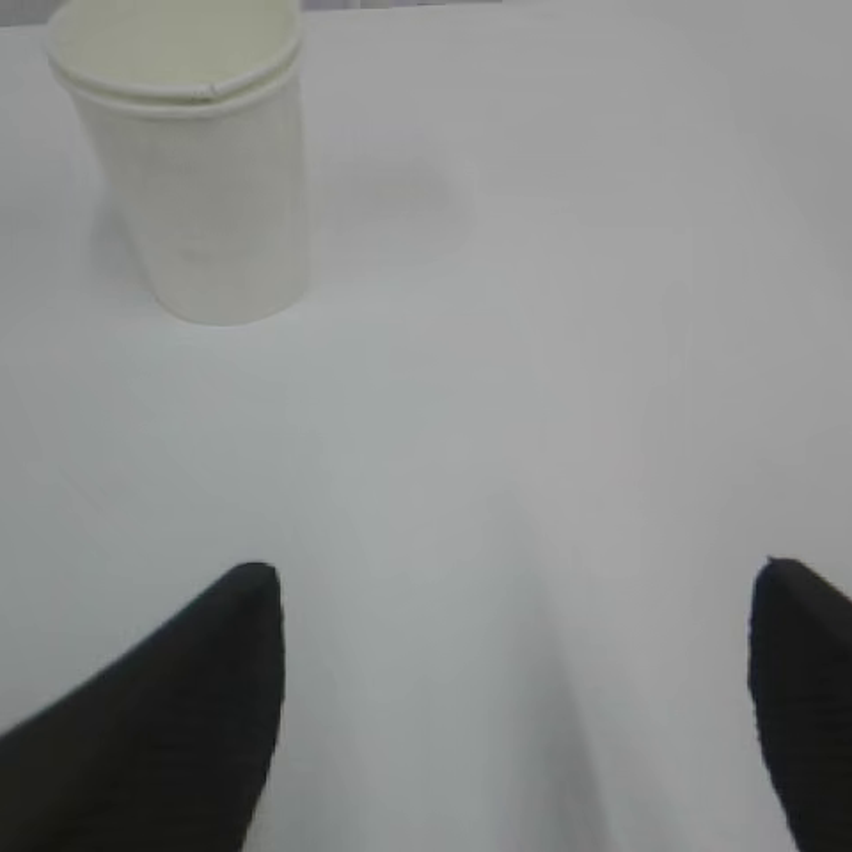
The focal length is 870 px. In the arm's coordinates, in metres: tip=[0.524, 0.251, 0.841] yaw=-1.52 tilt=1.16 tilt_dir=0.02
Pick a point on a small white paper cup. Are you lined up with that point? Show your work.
Small white paper cup: pixel (190, 160)
Spot straight below the gripper: (488, 848)
Gap right in the image ≈ -0.086 m
Gap up in the image ≈ 0.151 m
Image right, in the arm's axes = (cos(yaw), sin(yaw)) = (cos(-1.52), sin(-1.52)) = (0.051, -0.999)
Image up, in the arm's axes = (-sin(yaw), cos(yaw)) = (0.999, 0.051)
Move = gap right × image right + gap up × image up = -0.086 × (0.051, -0.999) + 0.151 × (0.999, 0.051) = (0.146, 0.094) m
Target = tip + move = (0.524, 0.251) + (0.146, 0.094) = (0.670, 0.345) m
Distance to move = √(0.146² + 0.094²) = 0.174 m
Lined up (within 0.02 m)? 0.174 ≥ 0.02, so no
